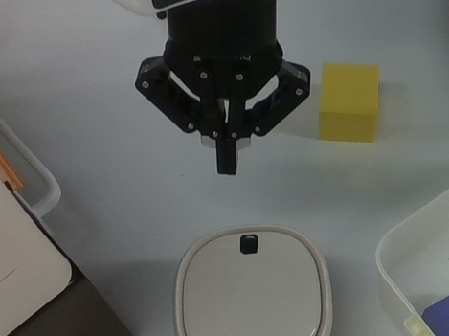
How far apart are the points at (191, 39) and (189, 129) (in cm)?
9.7
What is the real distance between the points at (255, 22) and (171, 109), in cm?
11.0
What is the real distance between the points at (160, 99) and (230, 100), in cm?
5.2
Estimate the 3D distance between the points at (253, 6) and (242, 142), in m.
0.14
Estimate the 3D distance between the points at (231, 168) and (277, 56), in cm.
11.1
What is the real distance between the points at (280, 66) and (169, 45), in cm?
7.9
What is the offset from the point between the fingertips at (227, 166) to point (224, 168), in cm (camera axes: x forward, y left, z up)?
-0.7, 0.1, -0.1
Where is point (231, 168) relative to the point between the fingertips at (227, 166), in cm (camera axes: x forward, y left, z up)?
-1.3, -0.5, -0.1
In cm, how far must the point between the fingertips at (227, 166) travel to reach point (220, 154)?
2.5
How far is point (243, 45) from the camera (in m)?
0.57
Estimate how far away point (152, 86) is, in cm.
61.5
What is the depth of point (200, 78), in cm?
60.1
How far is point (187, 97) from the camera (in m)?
0.65
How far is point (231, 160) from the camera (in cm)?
66.3
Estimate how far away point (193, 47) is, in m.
0.56
